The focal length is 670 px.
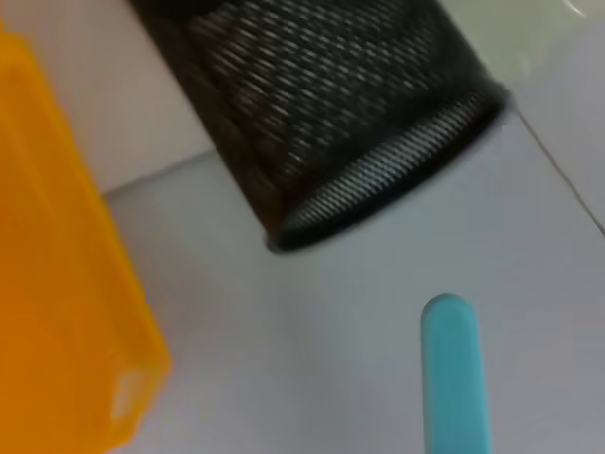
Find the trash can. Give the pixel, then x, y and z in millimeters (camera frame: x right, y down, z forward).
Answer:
[10,225], at (-141, -1, 329)

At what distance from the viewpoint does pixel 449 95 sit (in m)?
0.17

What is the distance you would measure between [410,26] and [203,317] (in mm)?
230

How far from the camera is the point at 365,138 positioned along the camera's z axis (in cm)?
16.6

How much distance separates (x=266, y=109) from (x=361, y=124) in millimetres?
25

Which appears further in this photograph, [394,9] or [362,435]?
[362,435]

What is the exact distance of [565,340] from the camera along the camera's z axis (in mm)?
417

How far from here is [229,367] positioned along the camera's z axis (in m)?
0.36

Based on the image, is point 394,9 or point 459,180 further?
point 459,180

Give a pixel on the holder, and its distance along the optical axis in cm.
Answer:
[345, 81], 16.8 cm

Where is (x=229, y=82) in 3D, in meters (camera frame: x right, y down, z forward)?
(-0.019, -0.038, 0.177)

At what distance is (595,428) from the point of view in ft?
1.33

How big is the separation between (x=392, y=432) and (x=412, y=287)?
0.08 m

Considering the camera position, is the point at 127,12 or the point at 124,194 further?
the point at 124,194

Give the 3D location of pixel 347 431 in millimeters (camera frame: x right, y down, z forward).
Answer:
(24, 109, 364)

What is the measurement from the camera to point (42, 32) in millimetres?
227

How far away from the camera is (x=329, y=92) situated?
168mm

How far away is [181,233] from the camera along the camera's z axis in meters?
0.38

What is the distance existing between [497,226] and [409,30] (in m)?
0.28
